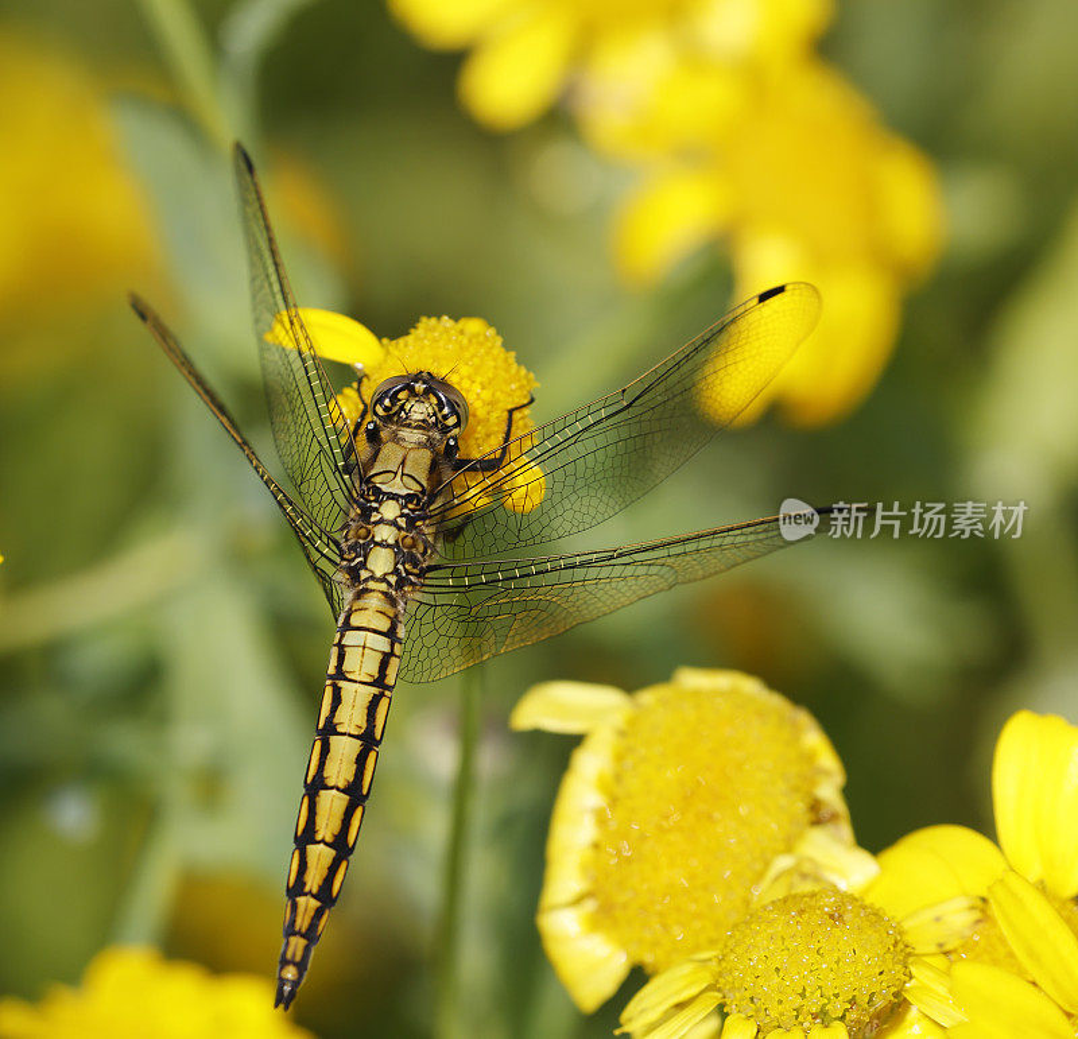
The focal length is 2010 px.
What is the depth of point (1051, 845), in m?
0.132
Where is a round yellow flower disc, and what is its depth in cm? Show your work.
Position in the image: (697, 817)
Endpoints: (632, 960), (751, 693)
Span in the image = √((751 − 632)² + (960 − 693)²) = 292 px
Actual span ≈ 2.0 cm
Distance from the camera = focal length × actual span ÷ span in the image = 2010 × 2.0 ÷ 292 = 13.8 cm
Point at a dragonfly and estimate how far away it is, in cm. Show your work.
Position in the image: (461, 522)
Endpoints: (279, 960), (805, 286)
Span in the image = √((805 − 279)² + (960 − 286)²) = 855 px
Actual span ≈ 6.2 cm
Distance from the camera = focal length × actual span ÷ span in the image = 2010 × 6.2 ÷ 855 = 14.6 cm
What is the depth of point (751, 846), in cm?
13.6
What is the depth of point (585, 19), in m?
0.206
